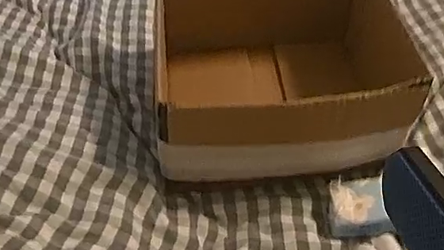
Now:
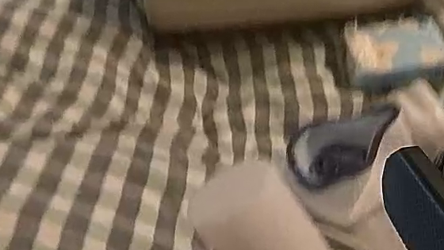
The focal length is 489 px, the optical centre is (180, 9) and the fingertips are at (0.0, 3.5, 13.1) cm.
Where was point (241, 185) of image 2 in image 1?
out of view
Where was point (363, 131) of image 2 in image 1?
out of view
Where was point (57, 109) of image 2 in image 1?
[84, 246]
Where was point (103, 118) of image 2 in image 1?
out of view
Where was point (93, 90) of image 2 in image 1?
[113, 232]
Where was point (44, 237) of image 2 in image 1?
out of view
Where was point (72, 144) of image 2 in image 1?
out of view
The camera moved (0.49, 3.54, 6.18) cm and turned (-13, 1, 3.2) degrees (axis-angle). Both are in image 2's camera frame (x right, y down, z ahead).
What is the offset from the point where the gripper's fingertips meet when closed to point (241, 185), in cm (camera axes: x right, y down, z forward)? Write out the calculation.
Same point in image 1: out of view, so can't triangulate
Estimated depth: about 14.7 cm
Right of the camera: about 1.9 cm
Down from the camera: about 5.6 cm
Offset = (right, down, depth) - fingertips = (1.9, 5.6, 14.7) - (0.0, 3.5, 13.1) = (1.9, 2.1, 1.6) cm
Between the fingers? no
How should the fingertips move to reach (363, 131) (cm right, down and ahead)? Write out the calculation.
Same point in image 1: out of view, so can't triangulate
Estimated depth: about 19.6 cm
Right of the camera: about 7.9 cm
Down from the camera: about 5.3 cm
Offset = (right, down, depth) - fingertips = (7.9, 5.3, 19.6) - (0.0, 3.5, 13.1) = (7.9, 1.8, 6.5) cm
Between the fingers? no
